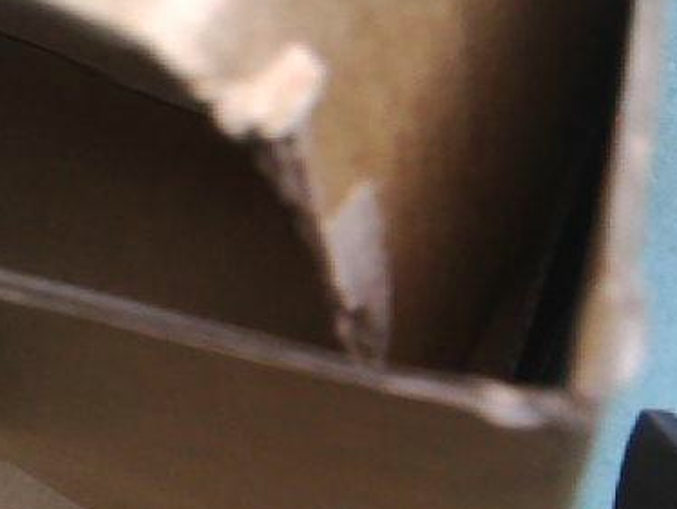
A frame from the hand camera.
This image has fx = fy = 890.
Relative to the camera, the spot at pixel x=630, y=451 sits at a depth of 4.8 in.
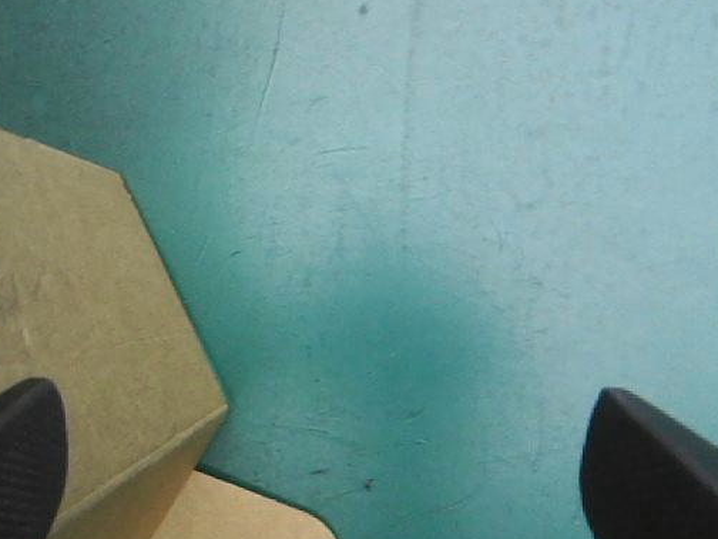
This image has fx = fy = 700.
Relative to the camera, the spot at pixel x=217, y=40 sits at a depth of 10.7 in.
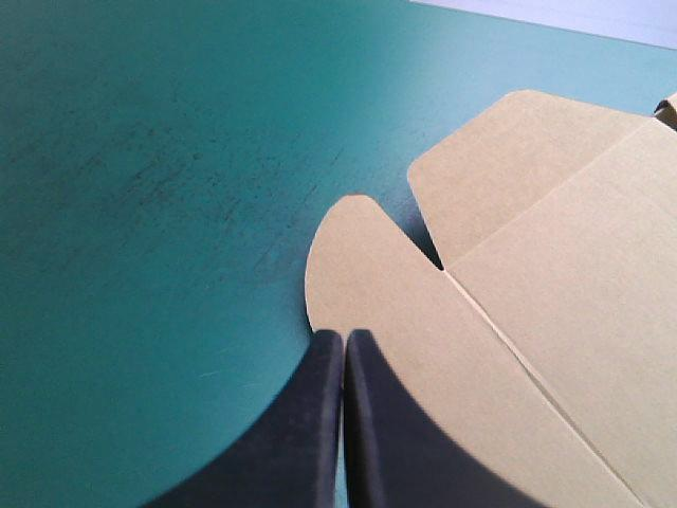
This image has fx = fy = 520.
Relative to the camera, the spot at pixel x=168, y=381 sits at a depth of 13.5 in.
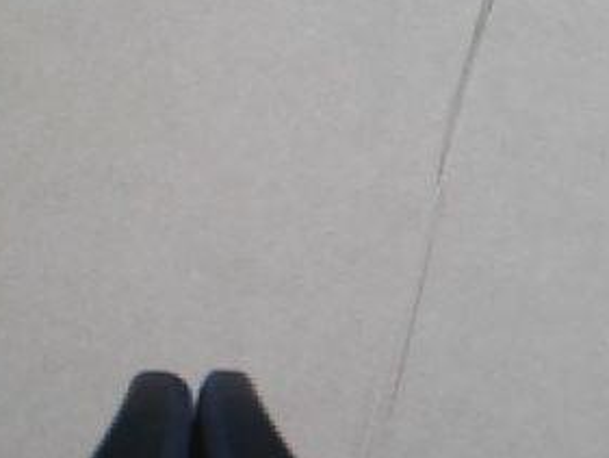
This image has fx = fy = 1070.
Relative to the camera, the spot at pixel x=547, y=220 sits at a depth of 12.9 in.
